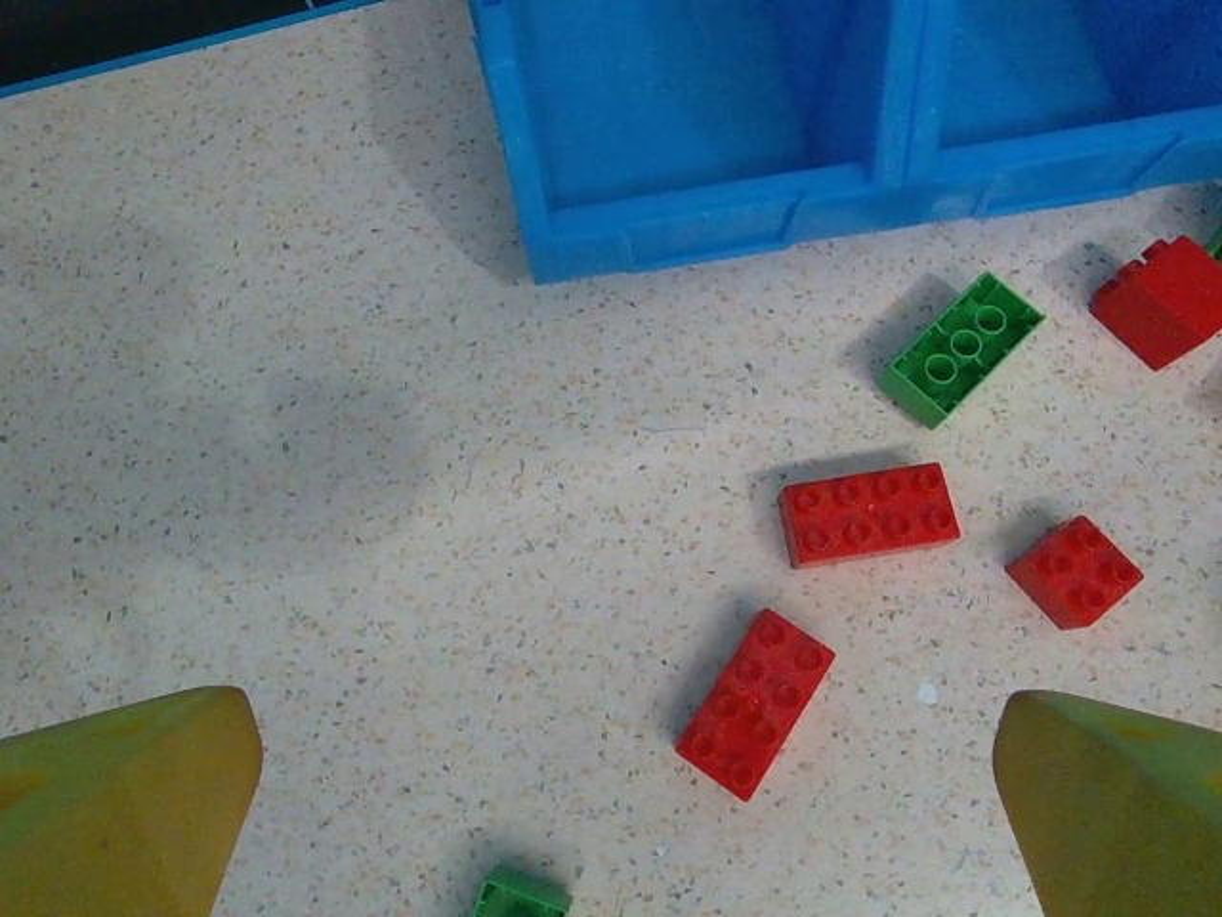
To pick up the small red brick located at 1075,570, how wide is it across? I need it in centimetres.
About 3.6 centimetres.

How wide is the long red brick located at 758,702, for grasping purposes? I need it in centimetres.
Somewhere near 3.3 centimetres.

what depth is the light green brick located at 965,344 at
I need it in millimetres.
Approximately 314 millimetres.

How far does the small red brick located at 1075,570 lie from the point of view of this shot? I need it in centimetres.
The small red brick located at 1075,570 sits about 28.2 centimetres away.

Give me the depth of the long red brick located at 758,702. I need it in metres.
The camera is 0.274 metres from the long red brick located at 758,702.

